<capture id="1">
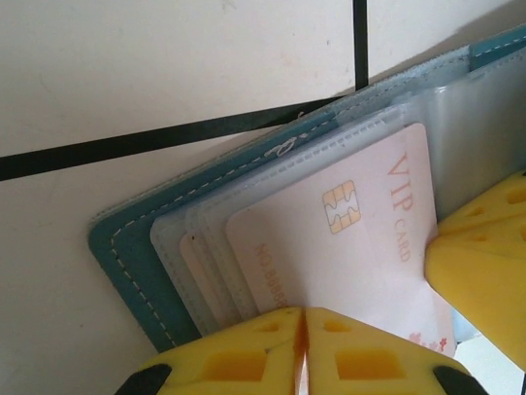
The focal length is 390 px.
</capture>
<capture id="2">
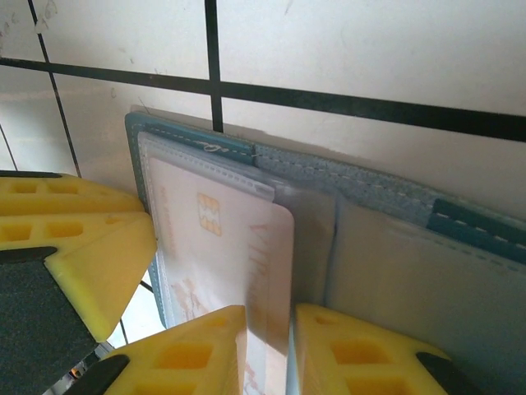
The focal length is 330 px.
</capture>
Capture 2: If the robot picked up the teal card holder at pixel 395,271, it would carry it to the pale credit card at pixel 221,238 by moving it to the left in the frame.
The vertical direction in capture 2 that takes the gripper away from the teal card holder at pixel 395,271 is down.
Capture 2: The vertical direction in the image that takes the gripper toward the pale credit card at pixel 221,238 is up.
